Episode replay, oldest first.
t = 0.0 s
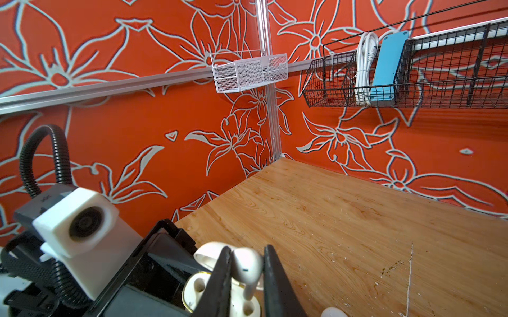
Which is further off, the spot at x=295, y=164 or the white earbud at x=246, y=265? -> the spot at x=295, y=164
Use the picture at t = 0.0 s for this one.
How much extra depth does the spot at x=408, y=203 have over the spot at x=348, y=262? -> 116 mm
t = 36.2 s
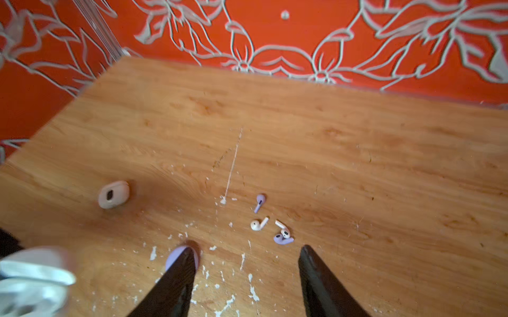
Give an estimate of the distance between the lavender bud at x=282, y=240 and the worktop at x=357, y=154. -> 226 mm
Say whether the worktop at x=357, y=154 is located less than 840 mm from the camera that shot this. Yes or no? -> yes
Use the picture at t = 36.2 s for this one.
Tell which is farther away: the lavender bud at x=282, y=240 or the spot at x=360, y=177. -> the spot at x=360, y=177
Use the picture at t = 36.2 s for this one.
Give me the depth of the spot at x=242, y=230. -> 308 mm
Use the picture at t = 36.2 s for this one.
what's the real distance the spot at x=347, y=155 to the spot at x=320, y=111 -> 121 mm
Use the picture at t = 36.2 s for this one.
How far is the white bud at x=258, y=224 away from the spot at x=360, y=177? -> 213 mm
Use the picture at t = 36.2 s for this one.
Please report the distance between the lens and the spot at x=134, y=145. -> 430 mm
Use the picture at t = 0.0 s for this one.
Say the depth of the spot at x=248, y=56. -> 749 mm
